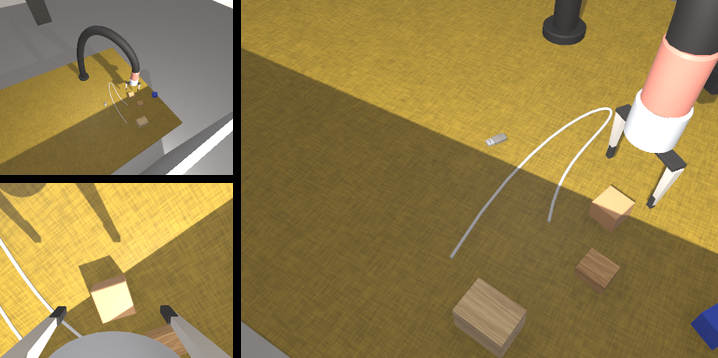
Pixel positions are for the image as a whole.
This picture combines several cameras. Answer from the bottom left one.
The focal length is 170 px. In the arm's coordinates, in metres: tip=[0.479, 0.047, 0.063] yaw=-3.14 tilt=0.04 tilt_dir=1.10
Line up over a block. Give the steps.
Block: at (113, 299)
Going straight down, the gripper lands at: (113, 293)
Offset right in the image: about 0.000 m
Offset up in the image: about -0.007 m
Image right, in the arm's axes = (cos(yaw), sin(yaw)) = (cos(-3.14), sin(-3.14)) = (-1.000, -0.002)
Image up, in the arm's axes = (-sin(yaw), cos(yaw)) = (0.002, -1.000)
Move = offset right * image right + offset up * image up = 0.000 * (-1.000, -0.002) + (-0.007) * (0.002, -1.000) = (0.000, 0.007) m
Target = tip + move = (0.479, 0.047) + (0.000, 0.007) = (0.479, 0.054) m
Length of the move = sqrt(0.000^2 + 0.007^2) = 0.007 m
Lined up before moving (within 0.02 m)? 0.007 < 0.02, so yes
